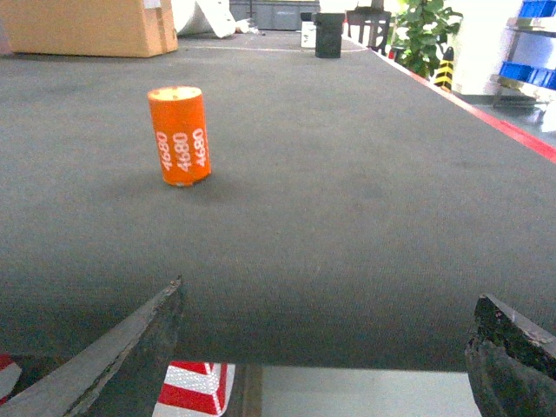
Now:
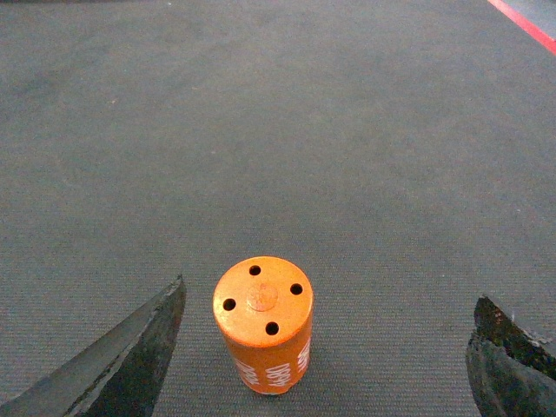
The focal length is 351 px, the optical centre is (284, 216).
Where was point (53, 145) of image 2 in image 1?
[66, 110]
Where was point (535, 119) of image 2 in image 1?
[406, 111]
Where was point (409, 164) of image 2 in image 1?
[309, 122]
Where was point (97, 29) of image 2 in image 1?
[110, 71]
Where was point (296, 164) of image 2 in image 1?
[232, 119]
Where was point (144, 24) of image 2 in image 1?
[146, 71]
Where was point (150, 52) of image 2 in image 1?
[146, 81]
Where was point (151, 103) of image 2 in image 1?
[140, 98]
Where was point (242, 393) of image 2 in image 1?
[164, 184]
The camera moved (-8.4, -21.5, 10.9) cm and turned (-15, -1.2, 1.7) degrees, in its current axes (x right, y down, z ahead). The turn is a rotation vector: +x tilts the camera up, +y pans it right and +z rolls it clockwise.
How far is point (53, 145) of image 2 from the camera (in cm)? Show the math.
Same point in image 1: (66, 110)
Lens distortion: small
Corrected for the turn = (66, 110) rotated by (15, 1.2, -1.7) degrees = (46, 8)
Parallax in y = 8 - 145 = -137 px
Pixels from centre = 8 - 216 = -208 px
Depth = (focal length * move down - pixels from centre * move ahead) / parallax = (351 * (-21.5) - (-208) * 10.9) / (-137) = (-7546.5 - (-2267.2)) / (-137) = -5279.3 / (-137) = 38.5 cm
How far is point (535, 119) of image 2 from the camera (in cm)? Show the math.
Same point in image 1: (406, 111)
Lens distortion: small
Corrected for the turn = (406, 111) rotated by (15, 1.2, -1.7) degrees = (425, -6)
Parallax in y = -6 - 119 = -125 px
Pixels from centre = -6 - 216 = -222 px
Depth = (focal length * move down - pixels from centre * move ahead) / parallax = (351 * (-21.5) - (-222) * 10.9) / (-125) = (-7546.5 - (-2419.8)) / (-125) = -5126.7 / (-125) = 41.0 cm
